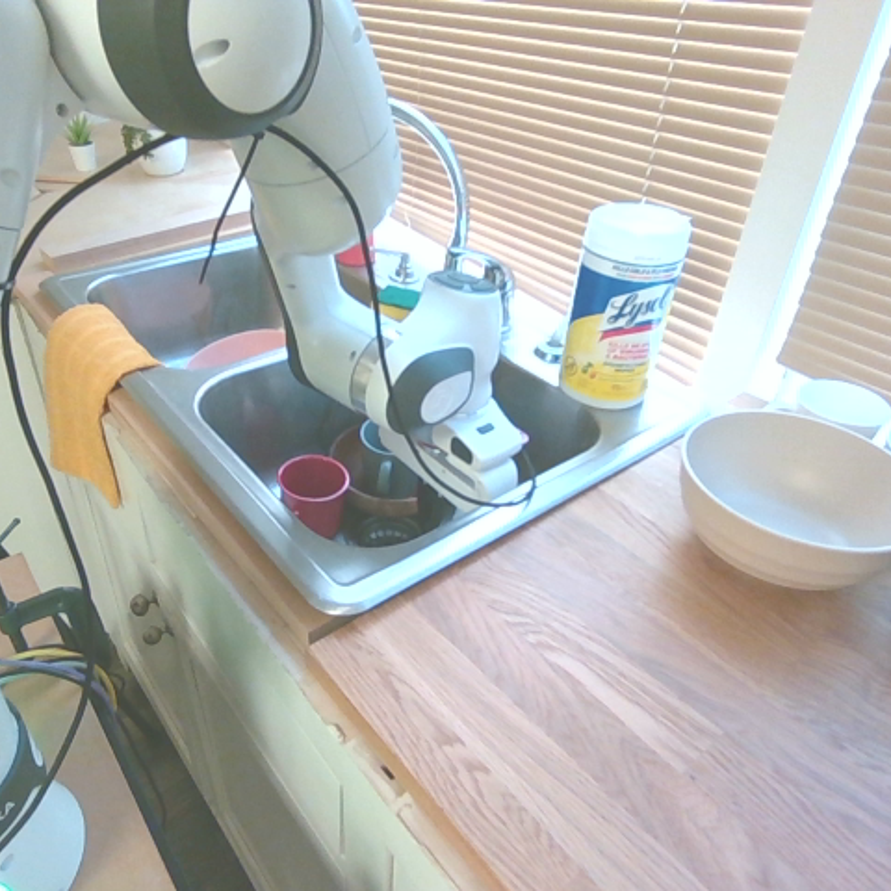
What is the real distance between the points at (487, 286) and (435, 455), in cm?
21.1
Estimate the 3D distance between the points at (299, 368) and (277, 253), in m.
0.15
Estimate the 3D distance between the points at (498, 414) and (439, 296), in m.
0.16
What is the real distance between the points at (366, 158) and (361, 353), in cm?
22.4
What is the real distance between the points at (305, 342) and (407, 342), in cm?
10.4
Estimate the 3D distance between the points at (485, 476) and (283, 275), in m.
0.28
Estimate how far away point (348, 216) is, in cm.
48.6
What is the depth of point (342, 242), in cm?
51.1
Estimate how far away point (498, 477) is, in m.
0.74
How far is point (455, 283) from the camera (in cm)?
67.3
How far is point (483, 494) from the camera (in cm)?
74.9
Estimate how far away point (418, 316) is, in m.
0.67
